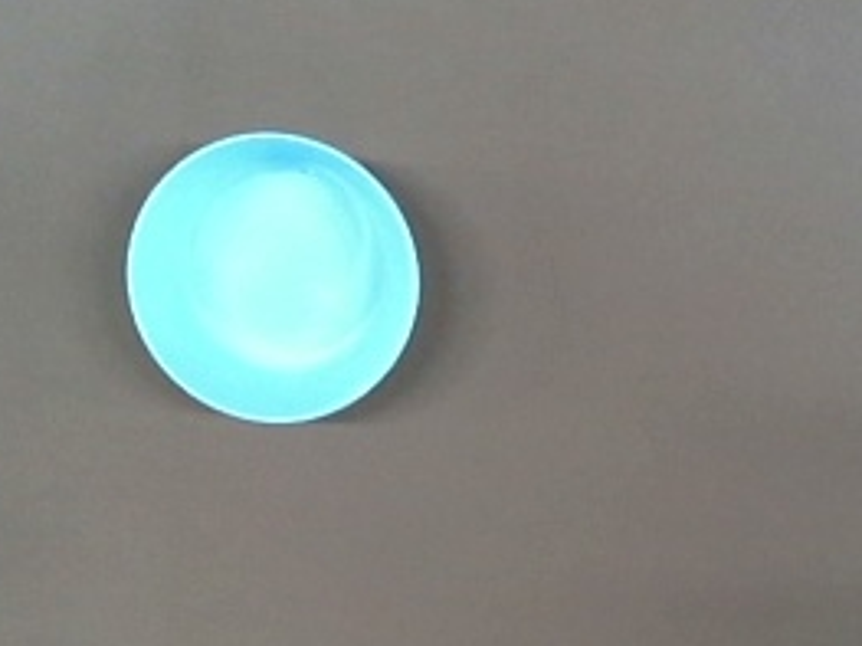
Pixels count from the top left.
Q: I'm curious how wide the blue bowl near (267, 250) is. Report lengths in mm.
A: 121 millimeters
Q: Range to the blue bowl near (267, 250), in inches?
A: 22.0 inches
